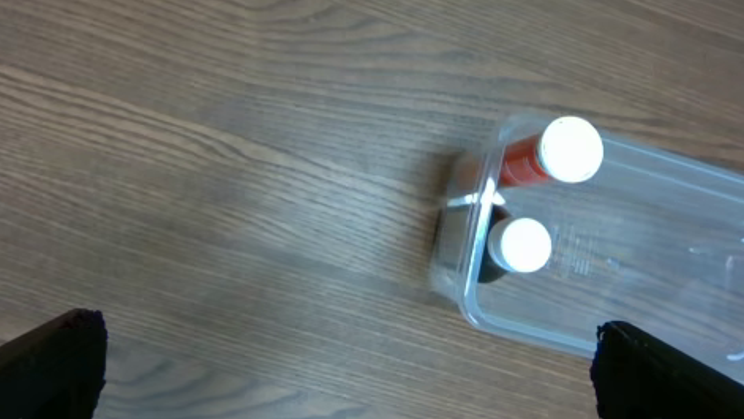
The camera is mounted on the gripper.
Question: If each half of the frame held a separate inventory, which half's inventory, right or left, would contain the container @ x=698, y=253?
A) right B) left
Answer: A) right

Question: If an object sitting exactly at the photo's centre swapped places with the white cap @ x=572, y=141, which way would the white cap @ x=572, y=141 move, right or left?
A) right B) left
Answer: B) left

Question: Which side of the frame, left or right, is free of the container @ x=698, y=253?
A) right B) left
Answer: B) left

